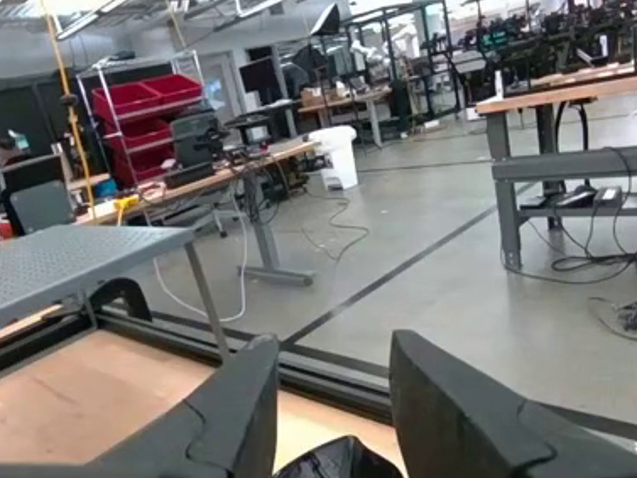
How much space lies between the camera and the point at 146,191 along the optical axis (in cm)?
253.4

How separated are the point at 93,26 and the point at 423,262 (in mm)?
3503

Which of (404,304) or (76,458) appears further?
(404,304)

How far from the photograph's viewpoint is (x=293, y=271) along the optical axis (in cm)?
340.1

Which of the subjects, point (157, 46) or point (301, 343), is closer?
point (301, 343)

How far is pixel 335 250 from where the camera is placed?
3636 millimetres

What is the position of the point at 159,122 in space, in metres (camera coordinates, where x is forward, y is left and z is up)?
(4.831, 1.433, 1.043)

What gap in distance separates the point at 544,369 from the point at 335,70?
389.0 cm

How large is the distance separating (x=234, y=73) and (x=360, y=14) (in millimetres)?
1275

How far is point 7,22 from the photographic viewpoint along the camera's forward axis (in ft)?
14.131

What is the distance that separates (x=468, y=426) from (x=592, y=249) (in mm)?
2991

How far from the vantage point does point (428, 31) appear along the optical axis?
16.591ft

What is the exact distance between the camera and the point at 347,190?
16.247 feet

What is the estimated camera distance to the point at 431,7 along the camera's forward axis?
504.9 cm

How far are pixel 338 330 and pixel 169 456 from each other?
98.46 inches

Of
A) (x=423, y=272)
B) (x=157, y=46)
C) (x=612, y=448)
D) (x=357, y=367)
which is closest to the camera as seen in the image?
(x=612, y=448)

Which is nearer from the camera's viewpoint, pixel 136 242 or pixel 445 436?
pixel 445 436

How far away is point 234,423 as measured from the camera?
6.6cm

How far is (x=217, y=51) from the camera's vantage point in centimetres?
495.4

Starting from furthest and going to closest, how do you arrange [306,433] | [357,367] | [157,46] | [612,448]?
[157,46]
[357,367]
[306,433]
[612,448]

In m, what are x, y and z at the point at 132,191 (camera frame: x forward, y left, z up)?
(2.586, 0.903, 0.228)

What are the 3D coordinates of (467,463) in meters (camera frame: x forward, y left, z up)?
(0.072, -0.019, -0.029)

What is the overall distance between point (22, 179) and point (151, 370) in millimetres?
1813
